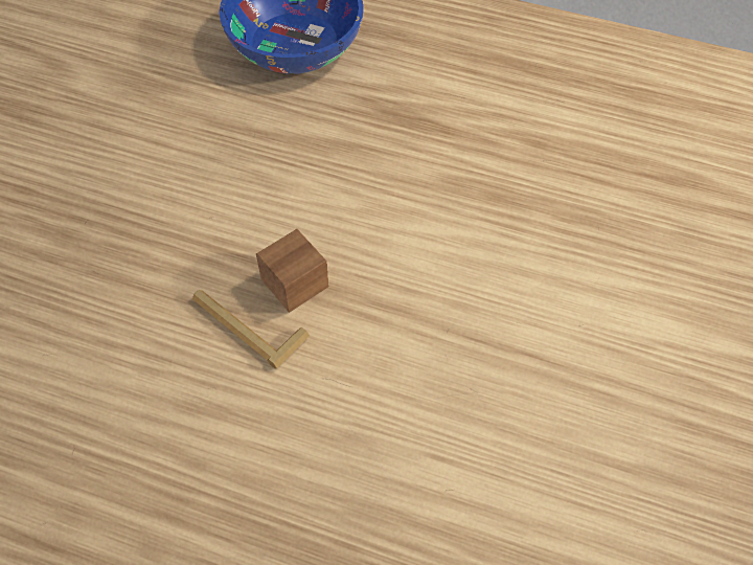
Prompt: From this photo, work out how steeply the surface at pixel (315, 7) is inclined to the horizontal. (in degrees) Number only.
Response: 47

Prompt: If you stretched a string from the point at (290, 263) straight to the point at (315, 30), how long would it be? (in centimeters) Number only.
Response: 19.3

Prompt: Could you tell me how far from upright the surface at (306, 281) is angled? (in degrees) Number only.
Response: 0

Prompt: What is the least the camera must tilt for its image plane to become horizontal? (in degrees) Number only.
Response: 32

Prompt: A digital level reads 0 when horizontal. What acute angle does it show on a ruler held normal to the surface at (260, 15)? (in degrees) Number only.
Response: 43

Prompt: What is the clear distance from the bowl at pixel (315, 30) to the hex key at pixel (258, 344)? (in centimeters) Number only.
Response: 14.7

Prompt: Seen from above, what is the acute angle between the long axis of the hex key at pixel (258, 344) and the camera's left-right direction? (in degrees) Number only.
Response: 40

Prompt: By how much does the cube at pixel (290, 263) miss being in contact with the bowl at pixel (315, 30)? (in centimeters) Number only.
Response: 11.8

